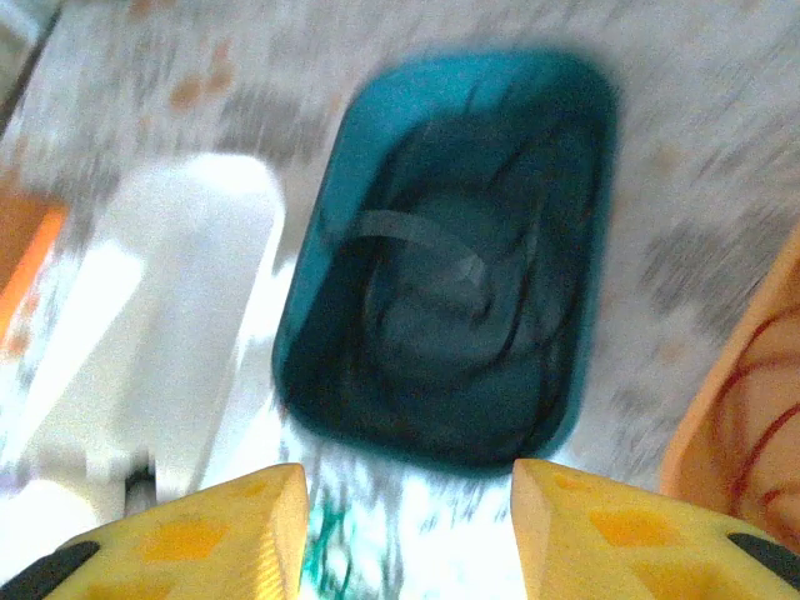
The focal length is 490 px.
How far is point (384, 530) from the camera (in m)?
0.286
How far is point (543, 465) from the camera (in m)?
0.085
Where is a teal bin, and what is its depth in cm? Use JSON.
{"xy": [434, 338], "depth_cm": 30.9}
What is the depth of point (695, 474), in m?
0.238
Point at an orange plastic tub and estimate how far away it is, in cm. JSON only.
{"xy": [731, 461], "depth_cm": 23.6}
